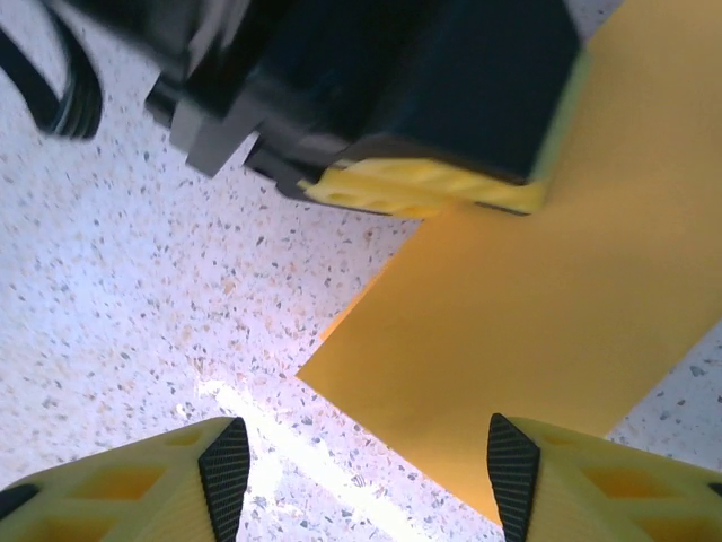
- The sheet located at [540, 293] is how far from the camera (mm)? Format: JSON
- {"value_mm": 132}
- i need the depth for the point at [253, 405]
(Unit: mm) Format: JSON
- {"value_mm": 183}
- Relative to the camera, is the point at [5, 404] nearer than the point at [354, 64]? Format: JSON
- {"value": false}
